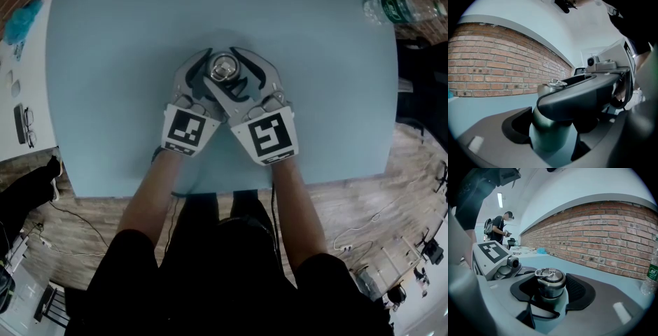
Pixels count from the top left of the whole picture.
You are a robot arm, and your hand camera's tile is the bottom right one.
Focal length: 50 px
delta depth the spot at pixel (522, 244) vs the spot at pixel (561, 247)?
1.85 metres
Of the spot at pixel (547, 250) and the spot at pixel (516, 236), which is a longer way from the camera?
The spot at pixel (516, 236)
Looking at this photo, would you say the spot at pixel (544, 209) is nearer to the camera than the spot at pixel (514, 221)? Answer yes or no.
Yes
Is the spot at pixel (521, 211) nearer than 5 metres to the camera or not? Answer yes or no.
Yes
